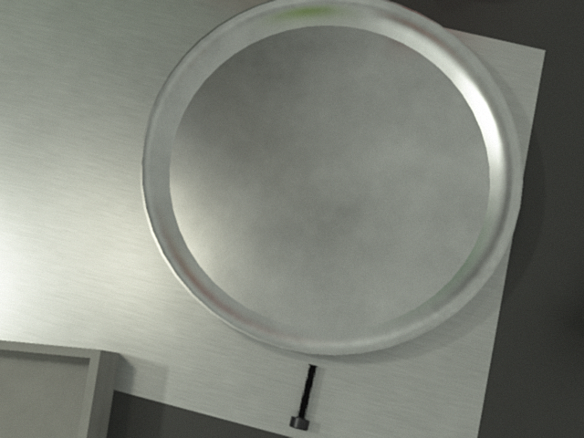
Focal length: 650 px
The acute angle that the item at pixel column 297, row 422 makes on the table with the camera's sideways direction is 76°.
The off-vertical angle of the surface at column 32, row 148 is 90°.
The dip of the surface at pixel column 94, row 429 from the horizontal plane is 90°.
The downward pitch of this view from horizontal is 76°.
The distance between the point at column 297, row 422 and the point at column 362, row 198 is 5.6 inches.
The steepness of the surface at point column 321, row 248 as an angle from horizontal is 0°.
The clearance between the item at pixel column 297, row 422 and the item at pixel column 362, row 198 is 0.4 inches.
